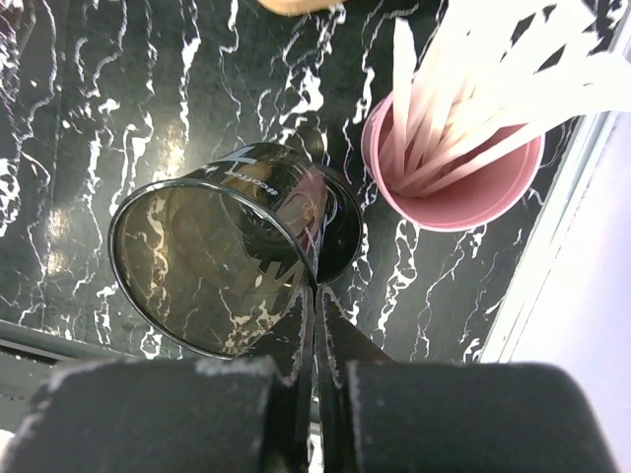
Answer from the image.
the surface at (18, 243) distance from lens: 444 mm.
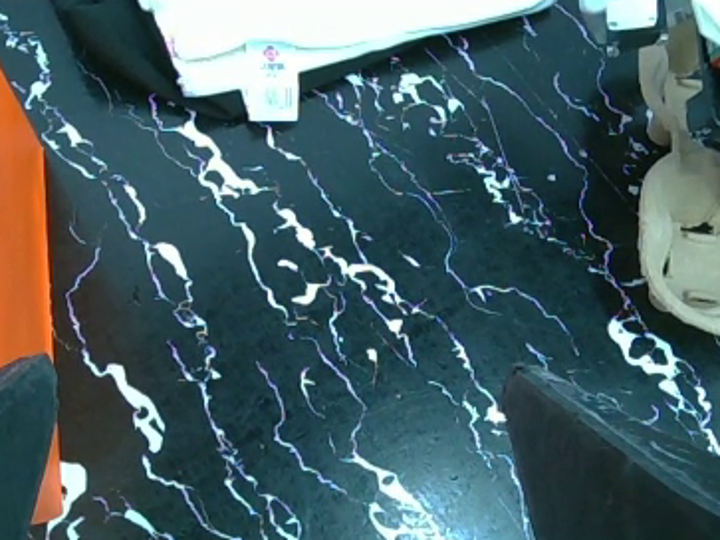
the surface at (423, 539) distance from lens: 384 mm.
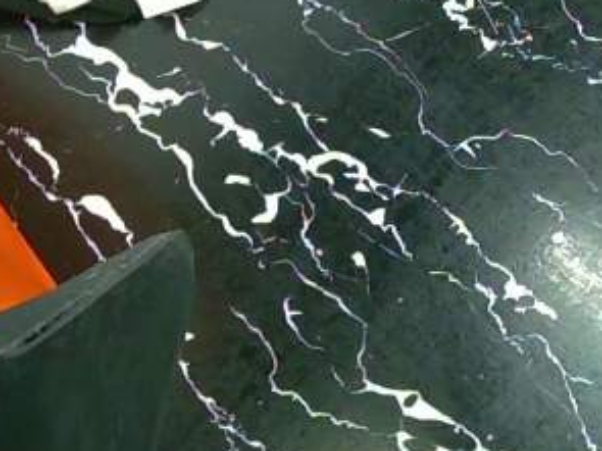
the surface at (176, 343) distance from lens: 146 mm.
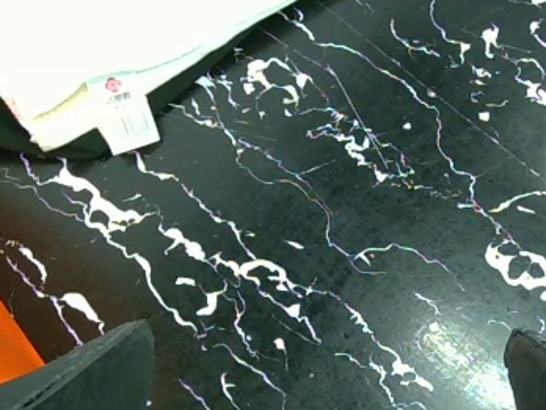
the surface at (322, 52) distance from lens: 406 mm.
